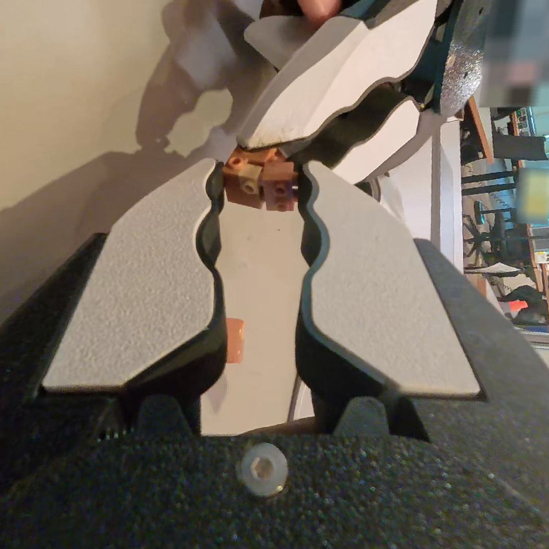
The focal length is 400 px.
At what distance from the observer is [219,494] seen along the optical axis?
2.11 inches

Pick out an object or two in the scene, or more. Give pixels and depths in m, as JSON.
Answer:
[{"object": "darker brown block joined together", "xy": [262, 185], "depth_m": 0.127}]

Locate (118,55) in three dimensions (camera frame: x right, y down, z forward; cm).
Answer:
(-6.4, -9.1, 14.6)

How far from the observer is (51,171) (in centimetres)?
12.9

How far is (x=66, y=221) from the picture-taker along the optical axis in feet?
0.440

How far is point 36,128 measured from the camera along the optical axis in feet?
0.405

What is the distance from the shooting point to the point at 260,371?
225 millimetres

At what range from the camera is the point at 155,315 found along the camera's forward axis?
76mm

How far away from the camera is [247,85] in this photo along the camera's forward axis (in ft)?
0.712

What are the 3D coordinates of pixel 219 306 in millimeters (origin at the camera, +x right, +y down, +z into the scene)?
(-11, 5, 78)

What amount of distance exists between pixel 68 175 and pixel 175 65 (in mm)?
78

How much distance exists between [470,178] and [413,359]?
5208 mm

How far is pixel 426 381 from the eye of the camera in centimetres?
7.0
